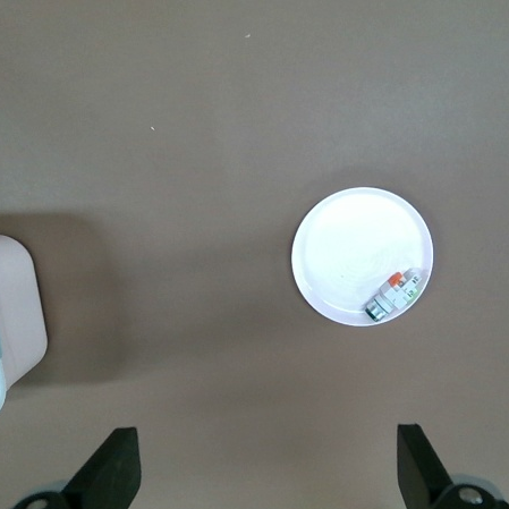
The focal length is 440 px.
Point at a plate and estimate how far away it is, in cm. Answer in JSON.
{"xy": [364, 235], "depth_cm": 58.3}
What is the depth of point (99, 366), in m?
0.645
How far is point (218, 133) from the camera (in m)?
0.568
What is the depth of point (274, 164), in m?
0.573
